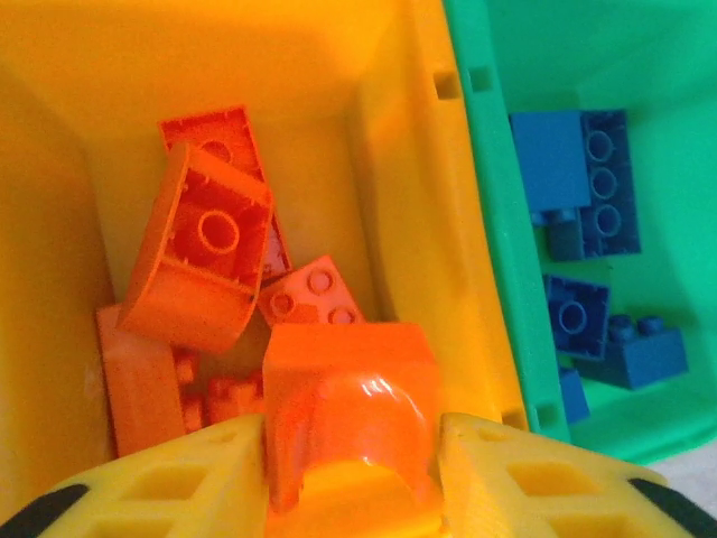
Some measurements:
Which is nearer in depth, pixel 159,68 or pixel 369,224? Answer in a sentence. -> Pixel 159,68 sits closer.
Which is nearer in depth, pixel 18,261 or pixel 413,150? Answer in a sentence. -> Pixel 18,261 sits closer.
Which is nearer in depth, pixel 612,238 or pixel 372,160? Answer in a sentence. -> Pixel 372,160 sits closer.
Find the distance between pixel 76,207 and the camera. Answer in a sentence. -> That's 5 inches.
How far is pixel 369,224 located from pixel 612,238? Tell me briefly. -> Approximately 4 inches.
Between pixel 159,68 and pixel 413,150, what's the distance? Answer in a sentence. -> My estimate is 3 inches.
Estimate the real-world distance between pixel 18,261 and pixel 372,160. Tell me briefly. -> Somewhere around 4 inches.
